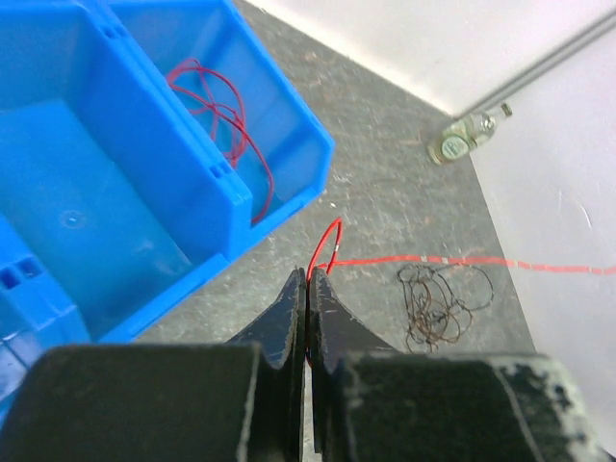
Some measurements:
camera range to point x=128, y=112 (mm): 314
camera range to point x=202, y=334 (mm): 357
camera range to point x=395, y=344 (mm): 511
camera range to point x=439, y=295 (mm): 617
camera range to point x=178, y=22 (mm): 375
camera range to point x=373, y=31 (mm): 731
